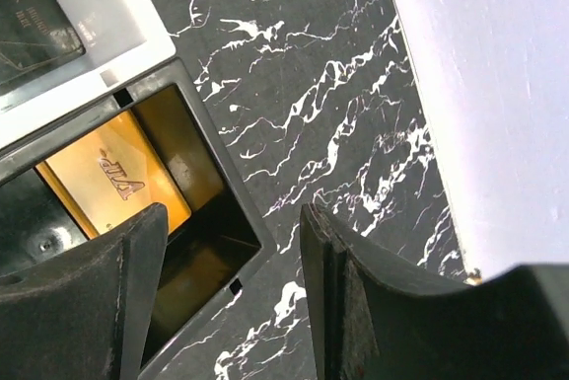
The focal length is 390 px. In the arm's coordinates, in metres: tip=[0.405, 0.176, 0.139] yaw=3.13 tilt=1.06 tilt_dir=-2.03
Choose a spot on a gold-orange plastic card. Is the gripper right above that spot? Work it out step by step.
Gold-orange plastic card: at (110, 184)
Going straight down, the gripper lands at: (132, 197)
Offset right in the picture ≈ -0.013 m
Offset up in the picture ≈ 0.008 m
Picture right, in the arm's axes = (cos(yaw), sin(yaw)) = (cos(3.13), sin(3.13)) = (-1.000, 0.012)
Picture up, in the arm's axes = (-sin(yaw), cos(yaw)) = (-0.012, -1.000)
Move = offset right · picture right + offset up · picture up = -0.013 · (-1.000, 0.012) + 0.008 · (-0.012, -1.000) = (0.013, -0.008) m
Target = tip + move = (0.405, 0.176) + (0.013, -0.008) = (0.418, 0.168) m
Distance to move = √(0.013² + (-0.008)²) = 0.015 m
Lined up (within 0.02 m)? 0.015 < 0.02, so yes
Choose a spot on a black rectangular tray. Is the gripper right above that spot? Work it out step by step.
Black rectangular tray: at (222, 162)
Going straight down, the gripper lands at: (132, 197)
Offset right in the picture ≈ 0.024 m
Offset up in the picture ≈ 0.019 m
Picture right, in the arm's axes = (cos(yaw), sin(yaw)) = (cos(3.13), sin(3.13)) = (-1.000, 0.012)
Picture up, in the arm's axes = (-sin(yaw), cos(yaw)) = (-0.012, -1.000)
Move = offset right · picture right + offset up · picture up = 0.024 · (-1.000, 0.012) + 0.019 · (-0.012, -1.000) = (-0.024, -0.019) m
Target = tip + move = (0.405, 0.176) + (-0.024, -0.019) = (0.381, 0.157) m
Distance to move = √((-0.024)² + (-0.019)²) = 0.031 m
Lined up (within 0.02 m)? 0.031 ≥ 0.02, so no
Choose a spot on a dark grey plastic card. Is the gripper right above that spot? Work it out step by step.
Dark grey plastic card: at (7, 19)
Going straight down, the gripper lands at: (132, 197)
Offset right in the picture ≈ -0.064 m
Offset up in the picture ≈ 0.094 m
Picture right, in the arm's axes = (cos(yaw), sin(yaw)) = (cos(3.13), sin(3.13)) = (-1.000, 0.012)
Picture up, in the arm's axes = (-sin(yaw), cos(yaw)) = (-0.012, -1.000)
Move = offset right · picture right + offset up · picture up = -0.064 · (-1.000, 0.012) + 0.094 · (-0.012, -1.000) = (0.063, -0.095) m
Target = tip + move = (0.405, 0.176) + (0.063, -0.095) = (0.468, 0.081) m
Distance to move = √(0.063² + (-0.095)²) = 0.114 m
Lined up (within 0.02 m)? 0.114 ≥ 0.02, so no
